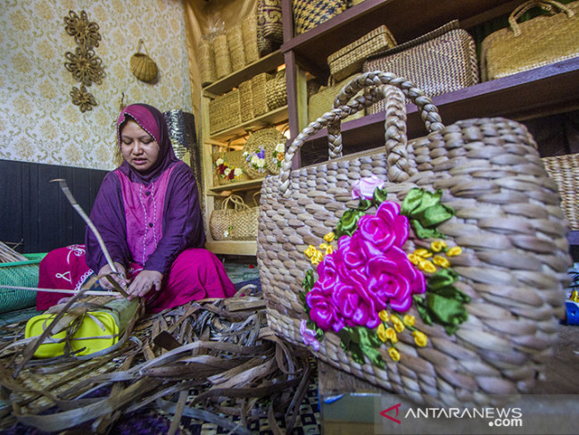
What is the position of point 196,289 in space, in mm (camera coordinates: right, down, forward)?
(-362, 281, 1042)

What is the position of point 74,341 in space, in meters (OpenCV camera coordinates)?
(-0.50, 0.29, 0.61)

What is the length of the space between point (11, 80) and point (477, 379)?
2602 mm

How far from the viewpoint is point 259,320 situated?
73 cm

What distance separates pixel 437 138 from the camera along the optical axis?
12.6 inches

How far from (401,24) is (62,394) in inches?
69.3

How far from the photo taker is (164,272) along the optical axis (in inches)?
38.5

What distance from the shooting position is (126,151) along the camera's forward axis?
3.85 feet

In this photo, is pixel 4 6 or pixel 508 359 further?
pixel 4 6

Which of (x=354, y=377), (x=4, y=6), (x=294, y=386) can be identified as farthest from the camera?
(x=4, y=6)

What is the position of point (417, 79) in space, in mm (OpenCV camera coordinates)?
(521, -569, 1154)

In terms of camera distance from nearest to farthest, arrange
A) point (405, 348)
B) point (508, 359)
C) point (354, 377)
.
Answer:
point (508, 359) < point (405, 348) < point (354, 377)

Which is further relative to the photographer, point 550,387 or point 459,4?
point 459,4

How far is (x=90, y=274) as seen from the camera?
1128 mm

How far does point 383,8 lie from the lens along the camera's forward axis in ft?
3.97

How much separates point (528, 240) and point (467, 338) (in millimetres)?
108

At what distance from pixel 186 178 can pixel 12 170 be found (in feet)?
4.15

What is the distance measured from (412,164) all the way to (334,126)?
335 millimetres

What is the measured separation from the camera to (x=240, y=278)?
1.80 m

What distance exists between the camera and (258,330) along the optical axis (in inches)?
26.9

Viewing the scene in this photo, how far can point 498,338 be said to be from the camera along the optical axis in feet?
0.85

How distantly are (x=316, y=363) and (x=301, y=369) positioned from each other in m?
0.07

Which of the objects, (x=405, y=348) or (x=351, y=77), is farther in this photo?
(x=351, y=77)
